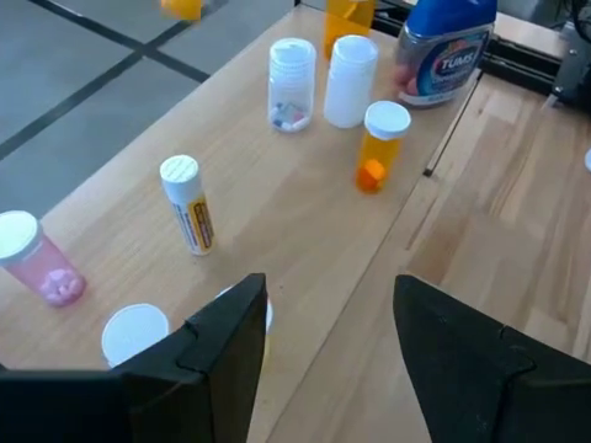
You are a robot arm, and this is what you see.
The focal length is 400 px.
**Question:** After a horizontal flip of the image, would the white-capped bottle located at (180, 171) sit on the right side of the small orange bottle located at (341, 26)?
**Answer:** yes

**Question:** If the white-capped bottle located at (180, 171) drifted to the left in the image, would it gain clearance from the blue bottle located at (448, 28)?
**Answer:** yes

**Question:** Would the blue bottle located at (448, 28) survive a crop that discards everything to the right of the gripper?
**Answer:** no

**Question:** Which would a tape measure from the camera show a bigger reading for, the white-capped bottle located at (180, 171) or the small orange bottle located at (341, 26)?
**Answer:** the small orange bottle

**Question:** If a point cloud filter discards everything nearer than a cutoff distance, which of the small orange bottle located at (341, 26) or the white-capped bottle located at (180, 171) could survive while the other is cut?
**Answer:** the small orange bottle

